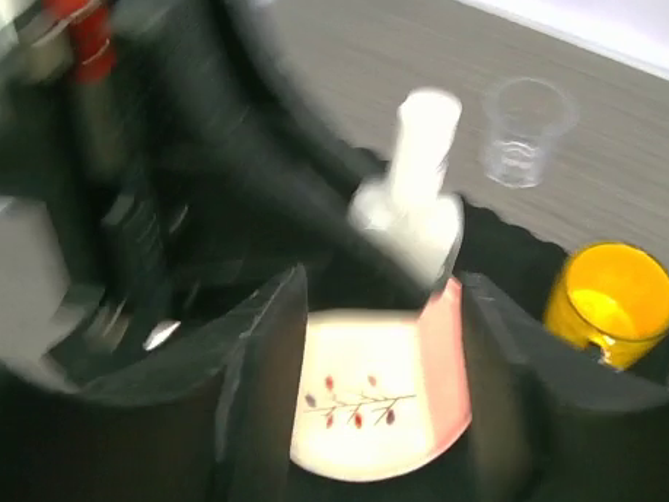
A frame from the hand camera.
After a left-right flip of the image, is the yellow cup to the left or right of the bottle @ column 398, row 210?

left

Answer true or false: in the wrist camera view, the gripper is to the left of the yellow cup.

true

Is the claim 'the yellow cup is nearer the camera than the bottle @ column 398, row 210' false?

yes

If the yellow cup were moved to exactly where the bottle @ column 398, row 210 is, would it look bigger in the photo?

yes

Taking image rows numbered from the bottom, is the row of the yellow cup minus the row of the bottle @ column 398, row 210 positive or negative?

negative

